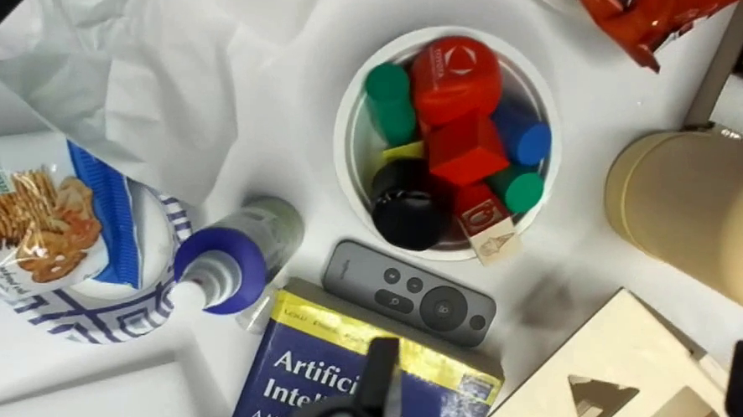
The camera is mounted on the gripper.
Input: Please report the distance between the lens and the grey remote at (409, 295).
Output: I'd say 49.7 centimetres.
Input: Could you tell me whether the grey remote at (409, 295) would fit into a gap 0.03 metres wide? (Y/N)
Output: N
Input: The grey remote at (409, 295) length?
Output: 14.0 centimetres or so.
